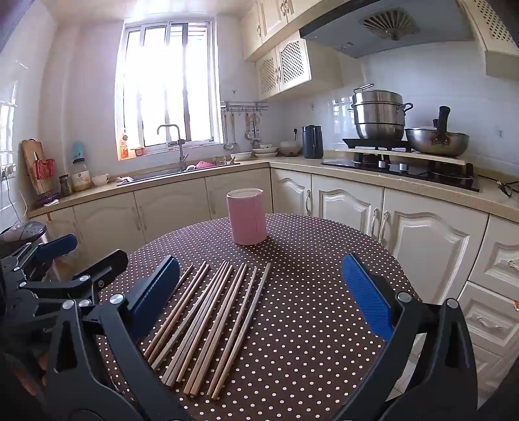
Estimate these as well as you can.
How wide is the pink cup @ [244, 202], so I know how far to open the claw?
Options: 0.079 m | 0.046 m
0.079 m

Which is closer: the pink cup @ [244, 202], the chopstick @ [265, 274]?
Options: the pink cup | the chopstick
the chopstick

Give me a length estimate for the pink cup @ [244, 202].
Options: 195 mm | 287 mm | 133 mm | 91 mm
133 mm

